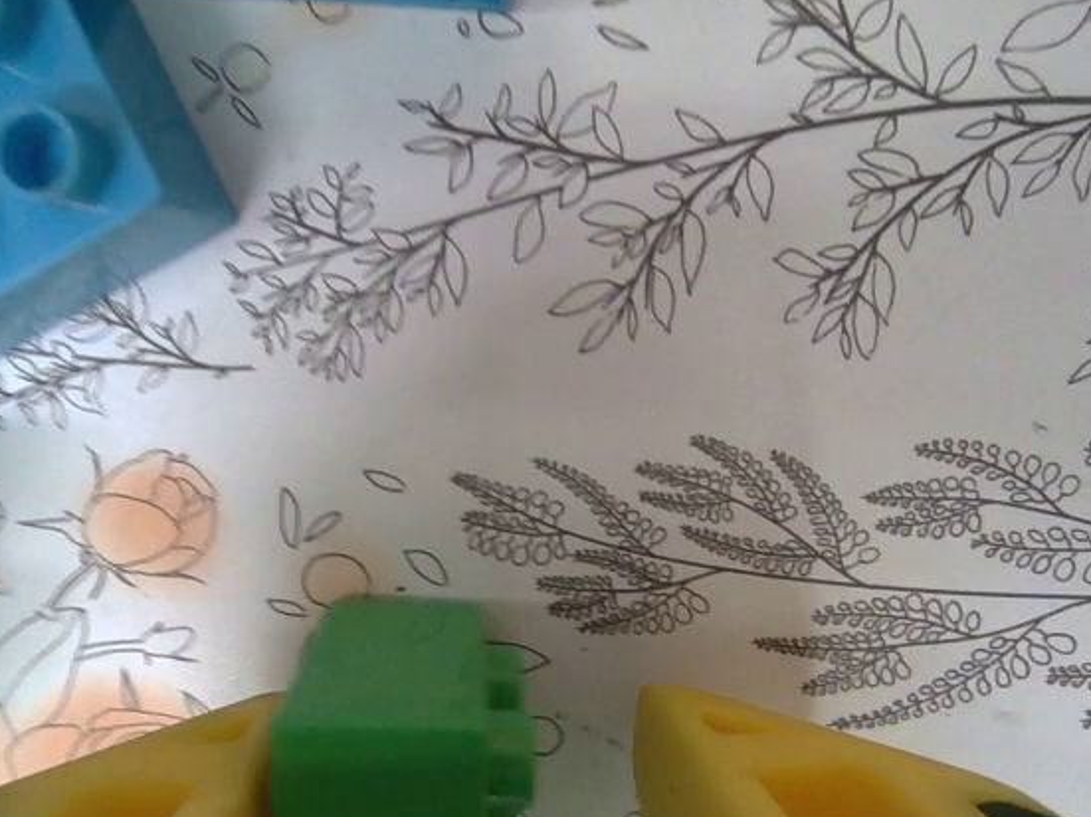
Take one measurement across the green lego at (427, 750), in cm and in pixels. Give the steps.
Actual size ≈ 2.4 cm
Opposite edges: (272, 750), (533, 750)
Apparent size = 533 - 272 = 261 px
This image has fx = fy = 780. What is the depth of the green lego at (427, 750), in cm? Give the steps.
Distance = focal length × actual size / apparent size = 780 × 2.4 / 261 = 7.2 cm
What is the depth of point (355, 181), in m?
0.09
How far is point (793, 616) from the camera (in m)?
0.09
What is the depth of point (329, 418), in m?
0.10
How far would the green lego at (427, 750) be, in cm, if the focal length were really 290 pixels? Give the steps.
Distance = focal length × actual size / apparent size = 290 × 2.4 / 261 = 2.7 cm
